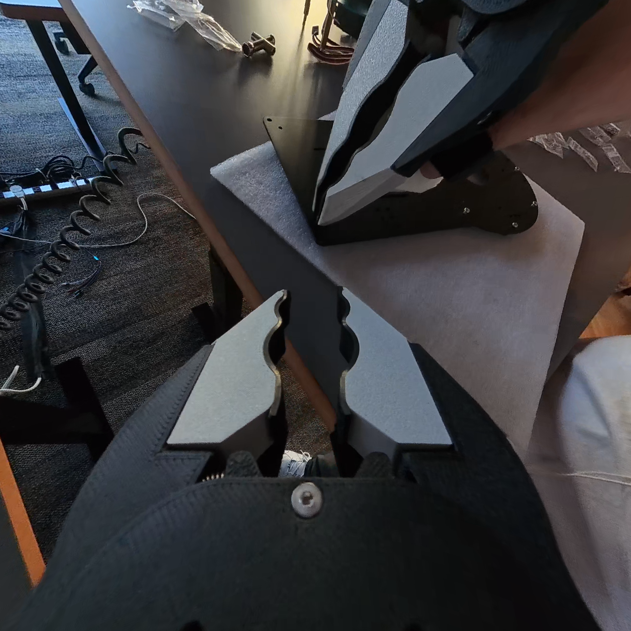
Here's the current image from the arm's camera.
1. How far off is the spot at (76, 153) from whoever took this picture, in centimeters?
That's 134.7cm.
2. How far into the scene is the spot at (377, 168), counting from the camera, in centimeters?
The camera is 13.1cm from the spot at (377, 168).
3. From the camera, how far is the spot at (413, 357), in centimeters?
I'd say 8.9cm.
